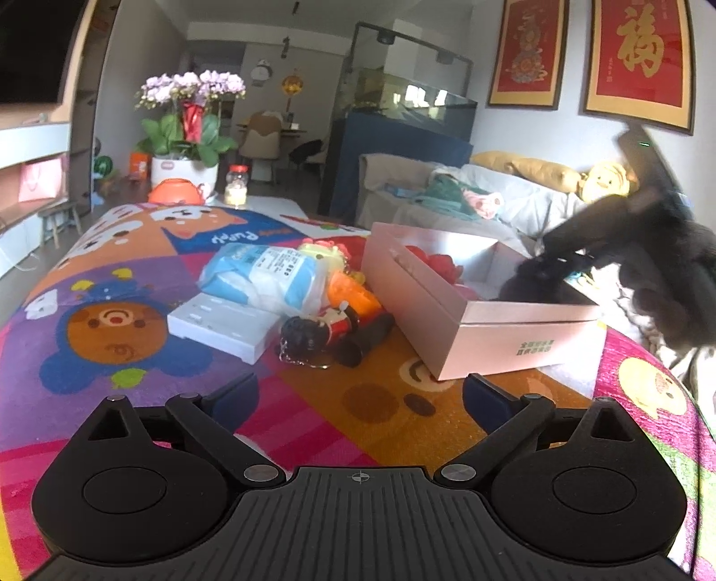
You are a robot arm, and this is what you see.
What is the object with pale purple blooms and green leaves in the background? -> It is a potted flowering plant.
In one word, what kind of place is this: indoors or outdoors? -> Indoors
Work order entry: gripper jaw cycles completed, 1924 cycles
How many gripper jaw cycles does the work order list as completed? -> 1924 cycles
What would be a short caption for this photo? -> Robot gripper reaching into a box
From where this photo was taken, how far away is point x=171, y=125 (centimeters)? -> 90.5 cm
